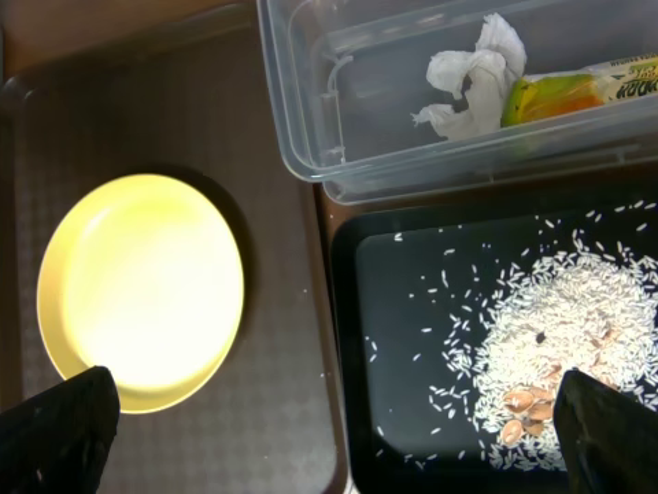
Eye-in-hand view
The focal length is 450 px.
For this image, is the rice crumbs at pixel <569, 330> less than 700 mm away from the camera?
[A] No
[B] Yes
[B] Yes
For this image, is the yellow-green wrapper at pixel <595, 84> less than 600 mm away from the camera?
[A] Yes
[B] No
[A] Yes
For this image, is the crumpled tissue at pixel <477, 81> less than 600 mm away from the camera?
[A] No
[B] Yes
[B] Yes
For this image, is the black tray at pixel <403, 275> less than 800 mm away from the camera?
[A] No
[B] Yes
[B] Yes
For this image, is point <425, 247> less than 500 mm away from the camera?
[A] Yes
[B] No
[A] Yes
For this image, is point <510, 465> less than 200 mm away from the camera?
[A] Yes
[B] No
[B] No
